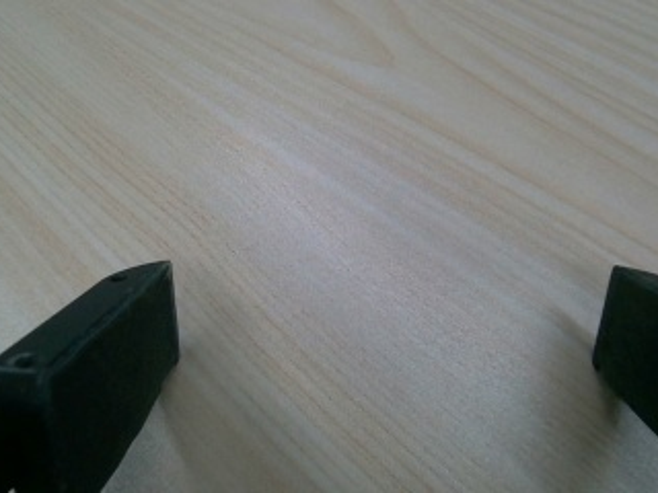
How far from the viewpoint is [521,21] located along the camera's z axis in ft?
0.483

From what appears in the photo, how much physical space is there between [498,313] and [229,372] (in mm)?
61

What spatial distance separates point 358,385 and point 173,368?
0.133ft

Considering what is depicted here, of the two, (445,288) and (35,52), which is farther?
(35,52)

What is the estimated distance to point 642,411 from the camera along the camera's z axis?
74mm

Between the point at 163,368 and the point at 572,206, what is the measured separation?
0.103 m

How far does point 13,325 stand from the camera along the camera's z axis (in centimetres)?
10.4

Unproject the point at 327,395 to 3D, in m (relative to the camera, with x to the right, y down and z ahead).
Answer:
(0.000, 0.031, 0.094)

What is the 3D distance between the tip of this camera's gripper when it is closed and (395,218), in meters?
0.015

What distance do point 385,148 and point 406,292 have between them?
43 millimetres

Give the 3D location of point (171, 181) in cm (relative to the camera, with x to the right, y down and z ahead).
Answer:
(-4.2, -1.7, 12.2)

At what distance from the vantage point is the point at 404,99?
0.435 ft

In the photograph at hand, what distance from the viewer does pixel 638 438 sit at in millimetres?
87

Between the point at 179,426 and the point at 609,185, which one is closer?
the point at 179,426

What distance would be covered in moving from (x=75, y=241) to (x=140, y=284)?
0.186ft

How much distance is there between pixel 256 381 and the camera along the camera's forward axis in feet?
0.315

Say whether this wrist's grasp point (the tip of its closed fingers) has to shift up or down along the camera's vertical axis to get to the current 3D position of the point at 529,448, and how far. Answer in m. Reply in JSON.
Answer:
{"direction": "down", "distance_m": 0.034}

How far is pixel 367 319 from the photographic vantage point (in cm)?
10.2

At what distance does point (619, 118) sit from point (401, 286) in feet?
0.277

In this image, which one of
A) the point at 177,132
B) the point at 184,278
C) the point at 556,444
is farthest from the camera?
the point at 177,132

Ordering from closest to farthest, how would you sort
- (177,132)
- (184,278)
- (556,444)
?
(556,444) < (184,278) < (177,132)

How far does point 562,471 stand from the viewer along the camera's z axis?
0.280 feet

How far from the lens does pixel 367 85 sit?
0.446ft

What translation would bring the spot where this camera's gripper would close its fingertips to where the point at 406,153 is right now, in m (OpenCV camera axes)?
(0.010, -0.032, 0.011)

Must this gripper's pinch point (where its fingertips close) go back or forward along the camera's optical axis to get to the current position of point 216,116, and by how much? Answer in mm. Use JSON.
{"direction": "forward", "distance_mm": 20}

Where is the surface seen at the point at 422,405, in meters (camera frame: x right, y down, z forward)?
(0.020, 0.033, 0.092)
